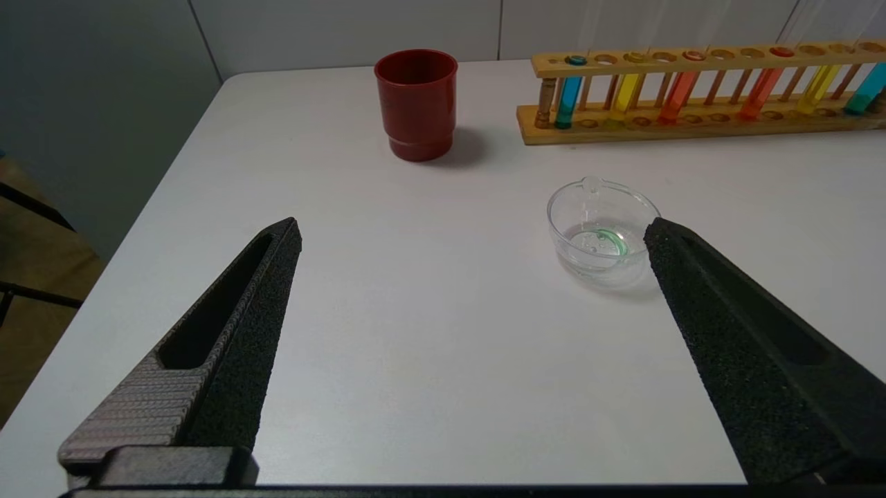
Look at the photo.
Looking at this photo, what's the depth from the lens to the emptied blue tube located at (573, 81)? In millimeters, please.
Close to 457 millimeters.

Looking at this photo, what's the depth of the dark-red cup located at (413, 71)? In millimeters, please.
Close to 475 millimeters.

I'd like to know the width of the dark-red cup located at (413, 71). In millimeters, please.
I'd estimate 73 millimeters.

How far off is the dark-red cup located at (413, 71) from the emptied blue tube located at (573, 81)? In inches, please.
The distance is about 6.6 inches.

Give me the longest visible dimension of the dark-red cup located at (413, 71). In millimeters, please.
I'd put the dark-red cup located at (413, 71) at 116 millimeters.

